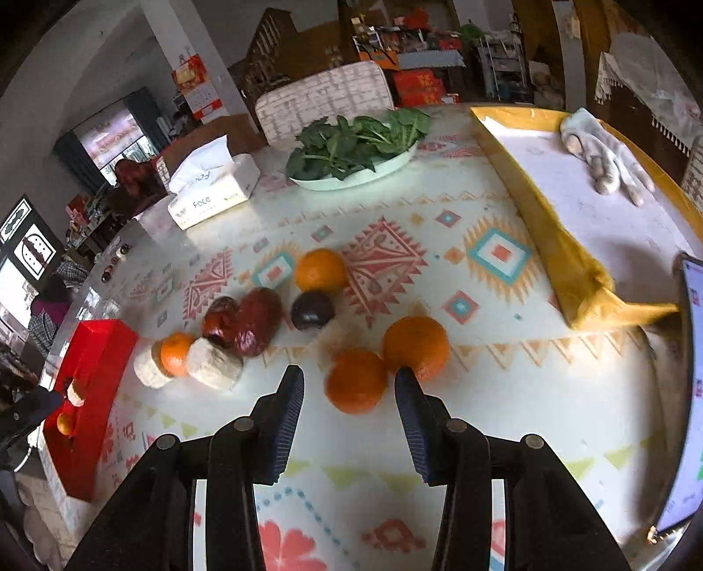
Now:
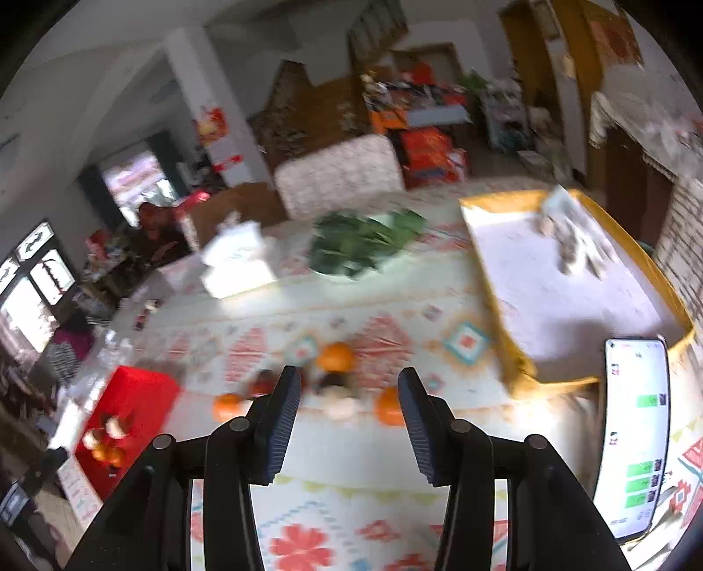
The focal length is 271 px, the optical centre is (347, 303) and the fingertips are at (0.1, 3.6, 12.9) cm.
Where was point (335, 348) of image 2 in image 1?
[315, 258]
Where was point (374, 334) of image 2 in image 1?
[372, 243]
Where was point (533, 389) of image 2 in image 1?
[608, 313]
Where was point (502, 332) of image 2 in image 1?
[558, 232]
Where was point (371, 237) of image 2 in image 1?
[365, 134]
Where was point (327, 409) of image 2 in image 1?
[308, 347]
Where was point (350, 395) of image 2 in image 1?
[341, 326]
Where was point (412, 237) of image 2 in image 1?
[415, 139]
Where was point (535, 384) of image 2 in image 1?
[616, 304]
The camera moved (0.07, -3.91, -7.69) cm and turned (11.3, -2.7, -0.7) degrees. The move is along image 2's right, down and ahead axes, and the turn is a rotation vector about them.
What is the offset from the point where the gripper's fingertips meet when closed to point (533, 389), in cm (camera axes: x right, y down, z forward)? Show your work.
Same point in image 1: (608, 313)
Lens distortion: too large to triangulate
Estimated depth: about 15.5 cm
Right of the camera: about 13.5 cm
Down from the camera: about 6.2 cm
From the fingertips = (right, down, depth) - fingertips = (13.5, 6.2, 15.5) - (0.1, 3.6, 12.9) = (13.4, 2.6, 2.6) cm
Between the fingers? no
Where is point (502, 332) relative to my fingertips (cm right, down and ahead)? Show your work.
Same point in image 1: (558, 232)
Lens distortion: too large to triangulate
Estimated depth: about 19.4 cm
Right of the camera: about 12.7 cm
Down from the camera: about 2.3 cm
From the fingertips = (right, down, depth) - fingertips = (12.7, 2.3, 19.4) - (0.1, 3.6, 12.9) = (12.6, -1.3, 6.5) cm
Between the fingers? no
